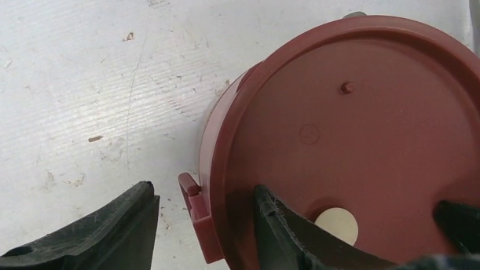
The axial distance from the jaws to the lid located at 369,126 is 2.4cm.
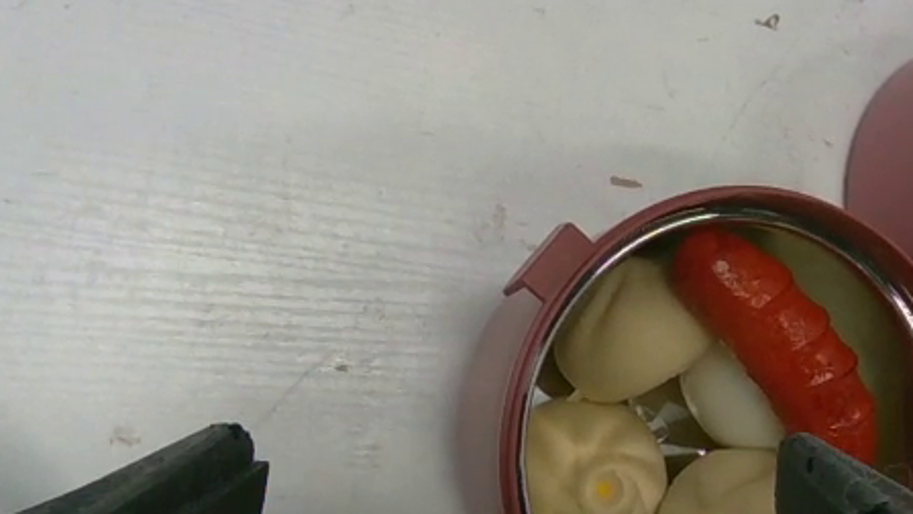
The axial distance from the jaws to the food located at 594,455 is 6.9cm.
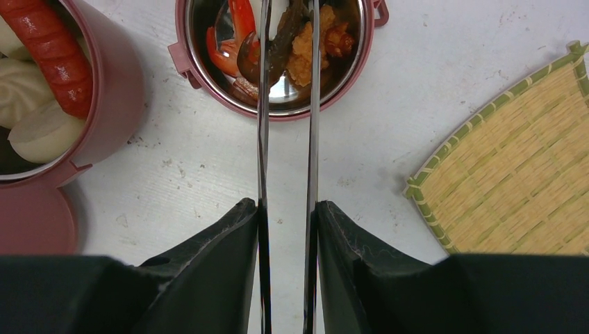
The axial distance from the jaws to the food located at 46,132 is 7.2cm.
